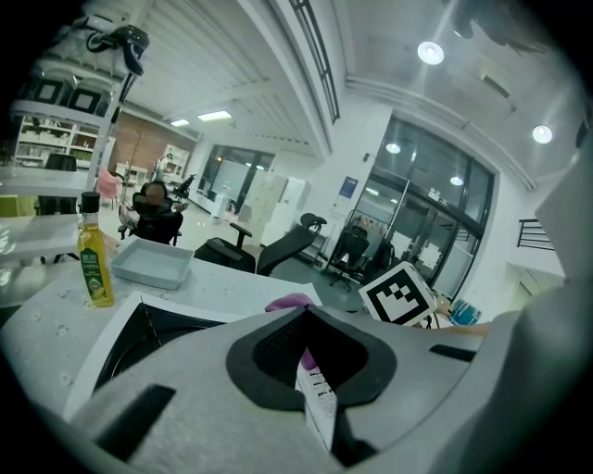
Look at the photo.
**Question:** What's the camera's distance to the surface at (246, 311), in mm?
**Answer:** 307 millimeters

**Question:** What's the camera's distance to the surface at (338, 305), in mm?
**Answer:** 1965 millimeters

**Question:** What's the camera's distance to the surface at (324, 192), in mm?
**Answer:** 3083 millimeters

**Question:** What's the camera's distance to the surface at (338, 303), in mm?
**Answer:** 2014 millimeters

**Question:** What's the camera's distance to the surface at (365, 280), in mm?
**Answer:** 3006 millimeters

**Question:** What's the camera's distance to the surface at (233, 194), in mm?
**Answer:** 4166 millimeters

